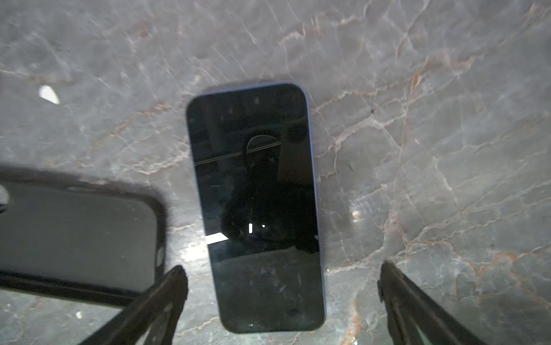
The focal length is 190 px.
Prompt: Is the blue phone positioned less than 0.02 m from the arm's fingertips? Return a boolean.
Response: false

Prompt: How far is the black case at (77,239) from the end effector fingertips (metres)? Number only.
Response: 0.144

